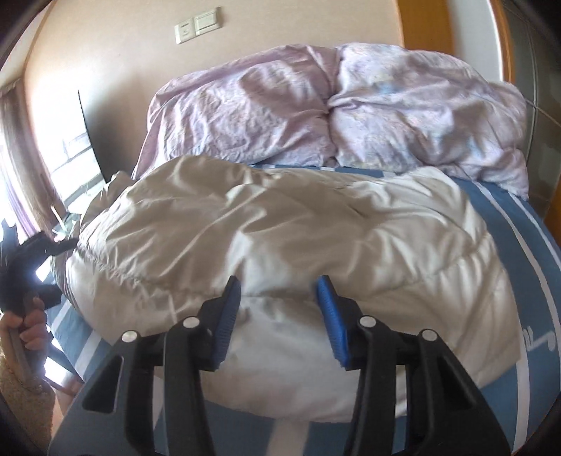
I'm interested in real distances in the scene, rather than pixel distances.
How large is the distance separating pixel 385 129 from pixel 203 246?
0.403 m

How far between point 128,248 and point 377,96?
1.606ft

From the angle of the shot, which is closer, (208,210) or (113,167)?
(208,210)

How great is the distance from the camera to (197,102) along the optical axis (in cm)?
46.2

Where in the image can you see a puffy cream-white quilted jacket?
(287, 245)

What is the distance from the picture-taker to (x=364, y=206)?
7.48 inches

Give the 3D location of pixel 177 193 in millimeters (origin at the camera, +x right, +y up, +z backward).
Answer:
(-98, 34, -187)

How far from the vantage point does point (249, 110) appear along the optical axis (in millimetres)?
416

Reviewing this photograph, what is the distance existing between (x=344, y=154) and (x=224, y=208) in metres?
0.336

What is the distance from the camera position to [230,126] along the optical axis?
43.7cm

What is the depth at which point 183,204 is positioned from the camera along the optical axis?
0.565 feet

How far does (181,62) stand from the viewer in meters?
0.513

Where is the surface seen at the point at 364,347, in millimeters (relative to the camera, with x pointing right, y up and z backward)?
(31, -43, -65)

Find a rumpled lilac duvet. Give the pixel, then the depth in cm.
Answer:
(333, 109), 43.3 cm

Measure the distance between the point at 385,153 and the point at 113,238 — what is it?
0.457 metres

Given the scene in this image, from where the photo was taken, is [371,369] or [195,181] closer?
[371,369]

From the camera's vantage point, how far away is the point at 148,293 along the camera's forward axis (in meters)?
0.122

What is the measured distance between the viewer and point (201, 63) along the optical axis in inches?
19.99

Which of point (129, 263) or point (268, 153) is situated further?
point (268, 153)
